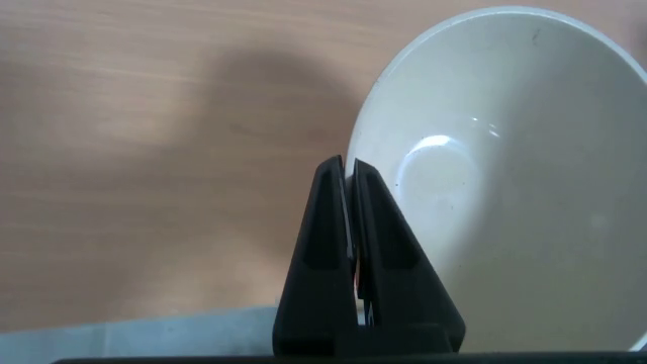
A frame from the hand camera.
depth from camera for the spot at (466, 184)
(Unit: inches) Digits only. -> 7.4
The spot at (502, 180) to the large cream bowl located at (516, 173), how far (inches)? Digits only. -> 0.3
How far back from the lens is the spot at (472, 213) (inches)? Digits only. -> 7.4
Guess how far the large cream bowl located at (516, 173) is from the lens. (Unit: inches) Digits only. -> 7.2
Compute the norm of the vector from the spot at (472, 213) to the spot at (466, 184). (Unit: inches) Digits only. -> 0.7
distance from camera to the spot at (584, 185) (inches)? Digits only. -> 6.5
